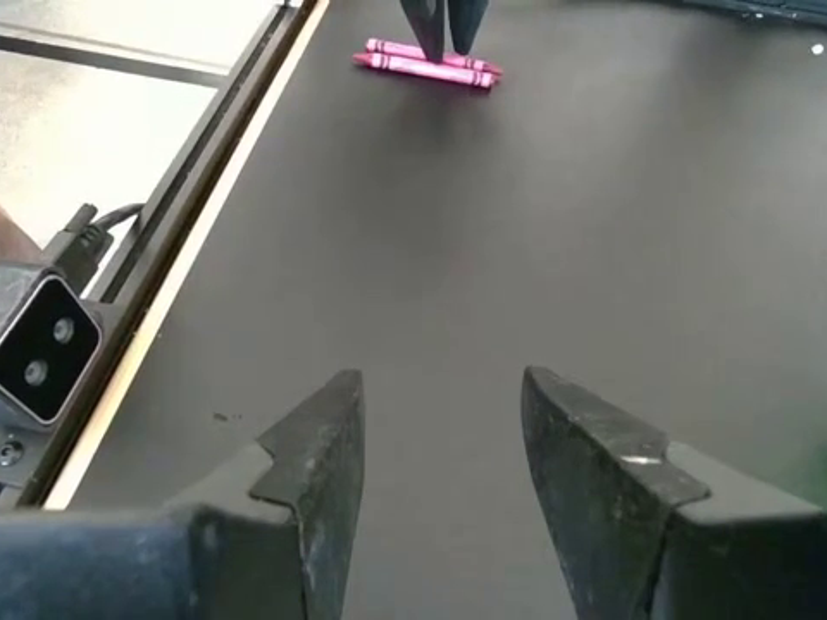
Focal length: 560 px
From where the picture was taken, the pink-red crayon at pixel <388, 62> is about 359 mm away.
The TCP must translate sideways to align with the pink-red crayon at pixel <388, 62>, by 15 mm to the left.
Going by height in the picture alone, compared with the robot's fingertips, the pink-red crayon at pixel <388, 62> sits higher.
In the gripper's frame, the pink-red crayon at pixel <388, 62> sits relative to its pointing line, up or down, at 78 mm up.
